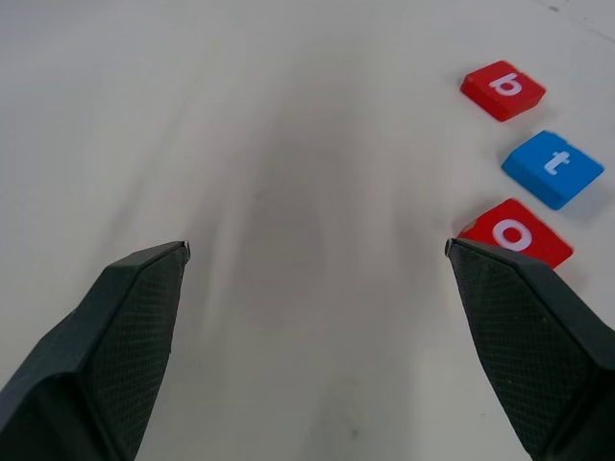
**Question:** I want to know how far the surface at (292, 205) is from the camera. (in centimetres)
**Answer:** The depth is 15.8 cm.

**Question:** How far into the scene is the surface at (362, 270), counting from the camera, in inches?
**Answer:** About 5.6 in.

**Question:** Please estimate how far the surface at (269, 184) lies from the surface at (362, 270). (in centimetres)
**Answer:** Estimated: 5.5 cm.

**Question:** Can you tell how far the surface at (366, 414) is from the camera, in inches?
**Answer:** The depth is 4.5 in.

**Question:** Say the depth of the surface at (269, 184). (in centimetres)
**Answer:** I'd estimate 16.4 cm.

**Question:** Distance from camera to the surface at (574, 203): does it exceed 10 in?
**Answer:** nope

